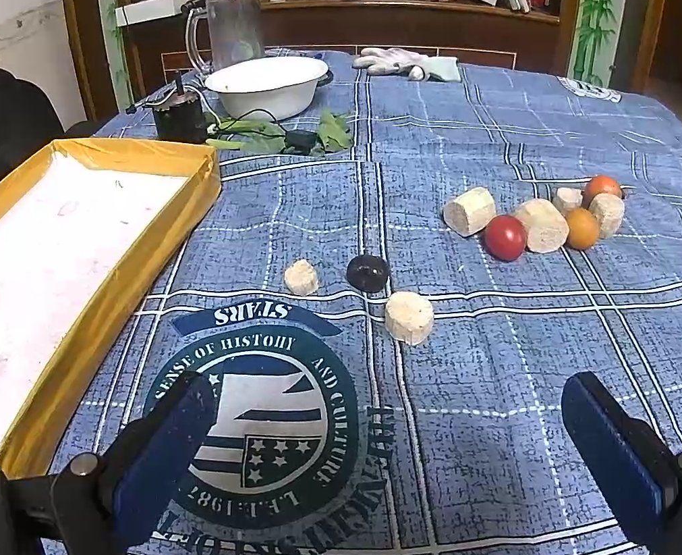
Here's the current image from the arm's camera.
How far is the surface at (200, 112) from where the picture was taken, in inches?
16.4 in.
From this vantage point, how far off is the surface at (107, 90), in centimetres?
122.4 cm.
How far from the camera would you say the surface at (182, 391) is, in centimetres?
9.2 cm.
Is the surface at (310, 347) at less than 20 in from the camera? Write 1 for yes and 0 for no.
1
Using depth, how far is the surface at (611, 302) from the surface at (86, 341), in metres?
0.333 m.
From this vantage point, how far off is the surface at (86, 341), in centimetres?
20.4 cm.
